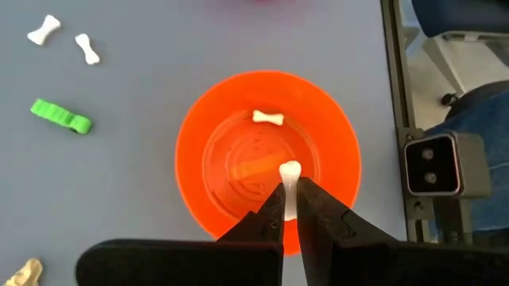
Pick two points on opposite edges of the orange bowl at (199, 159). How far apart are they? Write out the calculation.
Actual size ≈ 11.7 cm
Edges: (175, 168), (352, 127)
Size in pixels = √((352 − 175)² + (168 − 127)²) = 182 px
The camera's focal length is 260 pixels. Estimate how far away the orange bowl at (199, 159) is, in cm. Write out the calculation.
Distance = focal length × actual size / size in pixels = 260 × 11.7 / 182 = 16.7 cm
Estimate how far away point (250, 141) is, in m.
0.206
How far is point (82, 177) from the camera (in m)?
0.182
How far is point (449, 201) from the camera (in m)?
0.183
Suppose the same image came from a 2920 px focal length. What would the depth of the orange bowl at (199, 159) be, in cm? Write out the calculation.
Distance = focal length × actual size / size in pixels = 2920 × 11.7 / 182 = 187.7 cm
